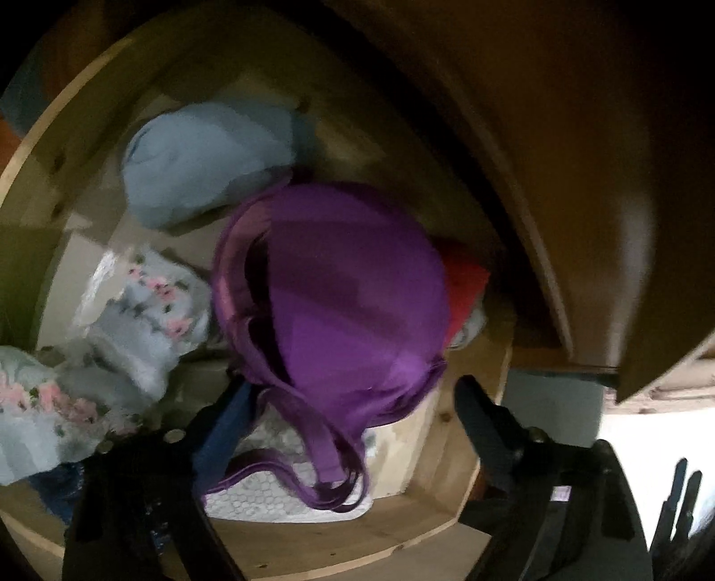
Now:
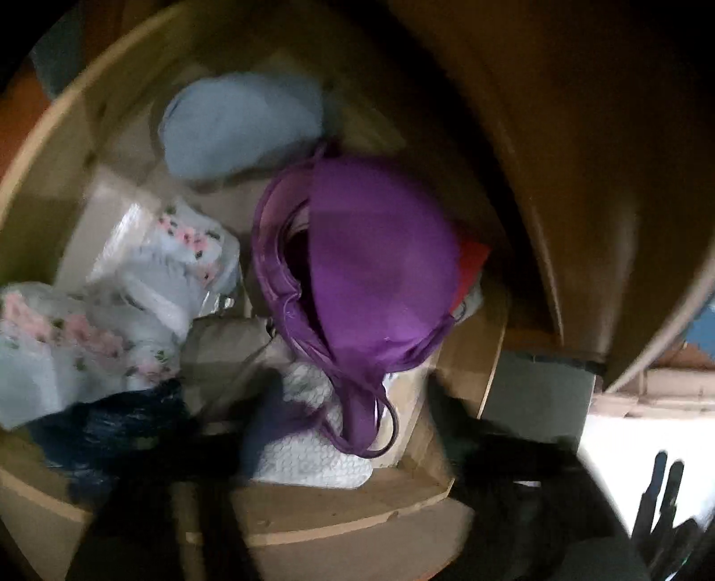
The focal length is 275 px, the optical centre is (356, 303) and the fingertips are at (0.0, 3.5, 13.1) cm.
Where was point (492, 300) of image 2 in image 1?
[496, 317]
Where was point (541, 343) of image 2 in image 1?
[549, 359]
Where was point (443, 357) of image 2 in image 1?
[446, 383]
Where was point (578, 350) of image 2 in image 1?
[588, 364]
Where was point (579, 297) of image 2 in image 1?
[587, 307]
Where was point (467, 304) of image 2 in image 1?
[468, 328]
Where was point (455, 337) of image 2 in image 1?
[457, 363]
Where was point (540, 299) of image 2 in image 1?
[545, 314]
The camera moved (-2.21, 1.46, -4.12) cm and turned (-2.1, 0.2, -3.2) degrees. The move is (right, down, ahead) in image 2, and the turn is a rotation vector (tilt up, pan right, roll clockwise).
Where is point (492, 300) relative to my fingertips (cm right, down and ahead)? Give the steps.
Match in image 1: (496, 317)
Lens distortion: too large to triangulate
Depth: about 30.6 cm
Right of the camera: about 16.7 cm
Down from the camera: about -0.4 cm
From the fingertips = (right, down, depth) - fingertips = (16.7, -0.4, 30.6) - (0.0, 3.5, 13.1) = (16.7, -3.9, 17.5) cm
Between the fingers? no
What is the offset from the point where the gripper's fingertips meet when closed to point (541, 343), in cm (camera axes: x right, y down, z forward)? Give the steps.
Match in image 1: (549, 359)
Lens distortion: too large to triangulate
Depth: about 27.0 cm
Right of the camera: about 22.0 cm
Down from the camera: about 4.7 cm
From the fingertips = (right, down, depth) - fingertips = (22.0, 4.7, 27.0) - (0.0, 3.5, 13.1) = (22.0, 1.2, 13.9) cm
Between the fingers? no
